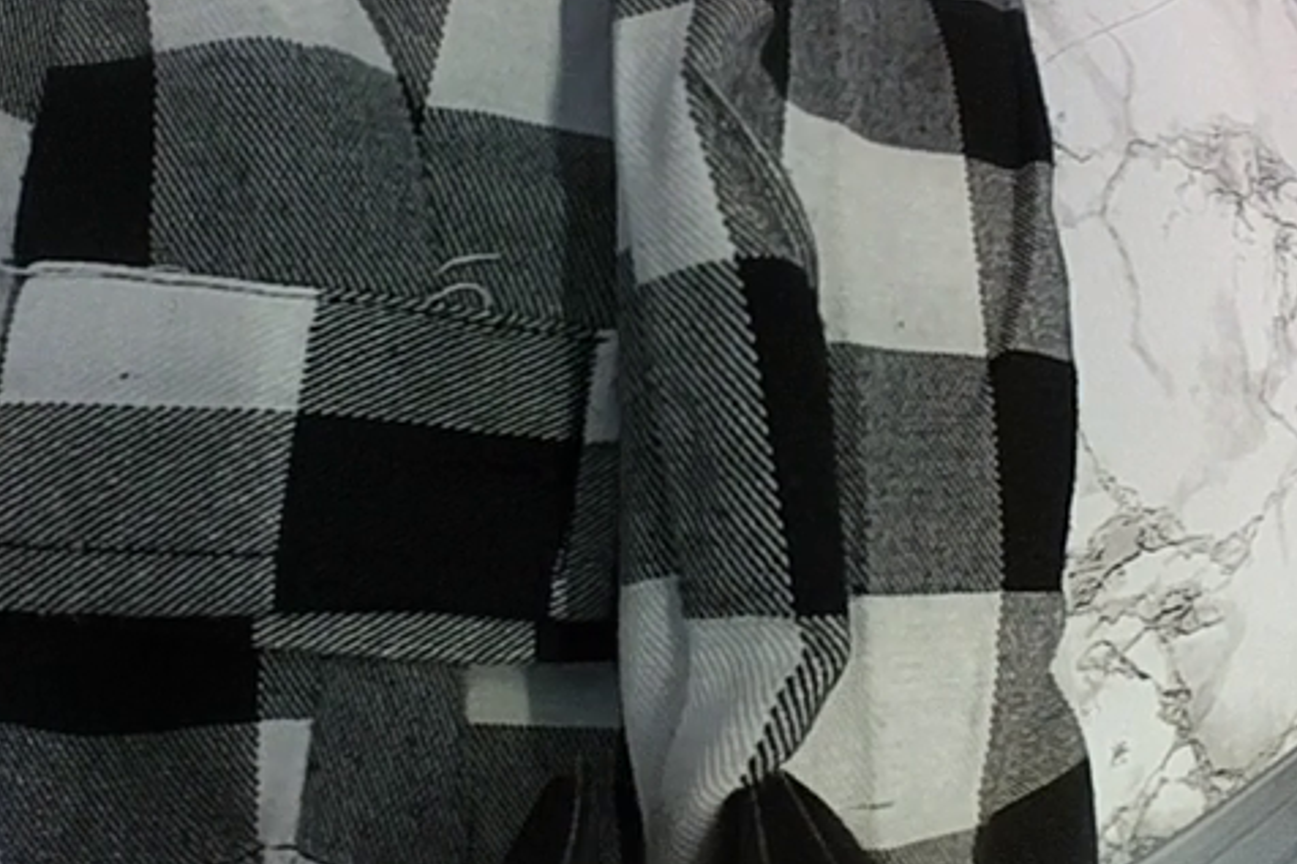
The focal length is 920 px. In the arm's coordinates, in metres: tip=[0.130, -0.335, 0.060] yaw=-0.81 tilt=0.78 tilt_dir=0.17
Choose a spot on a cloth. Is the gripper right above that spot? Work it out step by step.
Cloth: pixel (420, 363)
Going straight down, the gripper lands at: (669, 812)
Gap right in the picture ~ -0.020 m
Gap up in the picture ~ 0.054 m
Picture right, in the arm's axes = (cos(yaw), sin(yaw)) = (cos(-0.81), sin(-0.81)) = (0.689, -0.724)
Picture up, in the arm's axes = (-sin(yaw), cos(yaw)) = (0.724, 0.689)
Move = gap right * picture right + gap up * picture up = -0.020 * (0.689, -0.724) + 0.054 * (0.724, 0.689) = (0.025, 0.052) m
Target = tip + move = (0.130, -0.335) + (0.025, 0.052) = (0.155, -0.283) m
Length of the move = sqrt(0.025**2 + 0.052**2) = 0.058 m
Lined up (within 0.02 m)? 0.058 >= 0.02, so no
